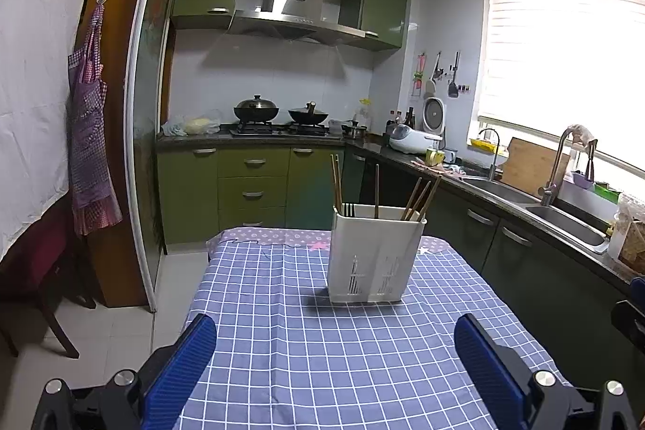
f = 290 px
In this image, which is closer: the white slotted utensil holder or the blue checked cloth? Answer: blue checked cloth
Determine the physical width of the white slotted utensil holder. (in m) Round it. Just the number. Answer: 0.14
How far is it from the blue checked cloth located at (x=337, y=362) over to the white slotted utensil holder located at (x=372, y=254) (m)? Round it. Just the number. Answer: 0.18
